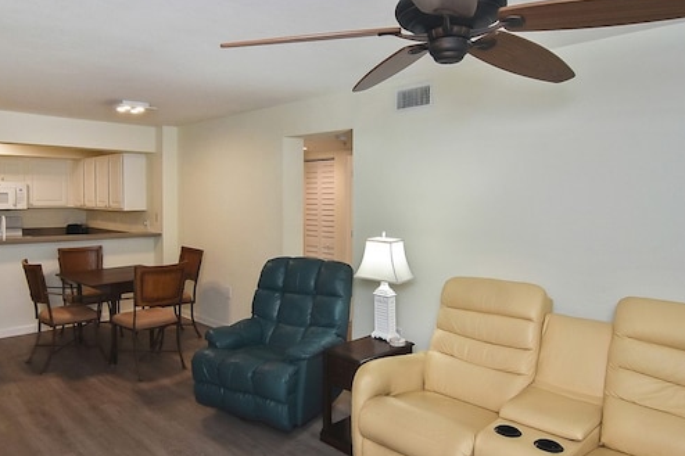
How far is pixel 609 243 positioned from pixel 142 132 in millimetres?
5145

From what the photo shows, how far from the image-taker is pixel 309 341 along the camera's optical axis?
3274 millimetres

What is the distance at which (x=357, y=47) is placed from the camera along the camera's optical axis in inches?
113

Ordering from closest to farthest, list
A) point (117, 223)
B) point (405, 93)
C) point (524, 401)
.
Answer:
point (524, 401)
point (405, 93)
point (117, 223)

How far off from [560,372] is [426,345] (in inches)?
42.3

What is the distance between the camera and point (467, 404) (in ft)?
9.05

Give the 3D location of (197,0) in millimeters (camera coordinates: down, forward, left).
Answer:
(-1021, 2159, 653)

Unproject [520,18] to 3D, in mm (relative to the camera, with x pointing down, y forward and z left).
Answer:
(-623, 1503, -527)

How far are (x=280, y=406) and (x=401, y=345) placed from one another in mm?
867

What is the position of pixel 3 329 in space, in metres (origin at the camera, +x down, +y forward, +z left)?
(1.09, 4.98, 3.66)

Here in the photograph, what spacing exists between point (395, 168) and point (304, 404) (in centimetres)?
183

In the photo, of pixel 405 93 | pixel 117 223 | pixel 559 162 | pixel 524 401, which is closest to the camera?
pixel 524 401

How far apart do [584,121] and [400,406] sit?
74.1 inches

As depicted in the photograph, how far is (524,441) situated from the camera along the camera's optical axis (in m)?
2.19

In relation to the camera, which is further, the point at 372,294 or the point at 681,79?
the point at 372,294

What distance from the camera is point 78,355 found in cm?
453

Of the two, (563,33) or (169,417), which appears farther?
(169,417)

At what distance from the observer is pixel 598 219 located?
111 inches

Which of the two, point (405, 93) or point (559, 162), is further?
point (405, 93)

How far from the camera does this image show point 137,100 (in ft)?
14.1

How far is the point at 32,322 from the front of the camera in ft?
17.1

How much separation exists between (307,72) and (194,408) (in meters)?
2.56

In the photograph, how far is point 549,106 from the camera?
9.77ft
